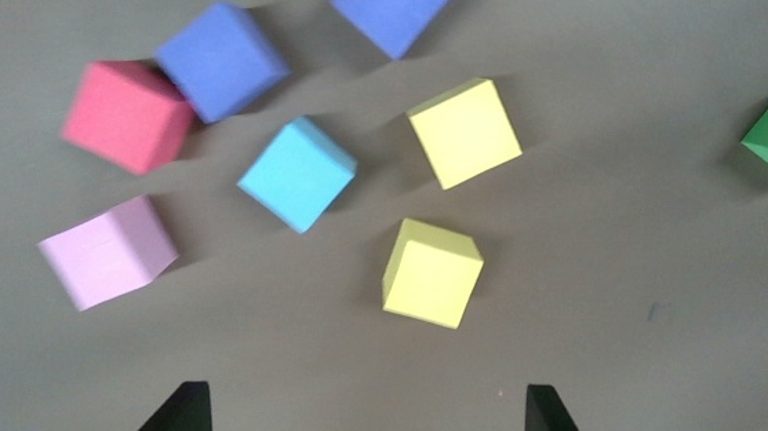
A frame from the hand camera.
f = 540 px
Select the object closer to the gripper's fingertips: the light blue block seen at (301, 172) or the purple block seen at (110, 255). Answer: light blue block
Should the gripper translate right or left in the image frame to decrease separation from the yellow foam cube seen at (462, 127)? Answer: right
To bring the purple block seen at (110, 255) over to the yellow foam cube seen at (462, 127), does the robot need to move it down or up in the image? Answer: up
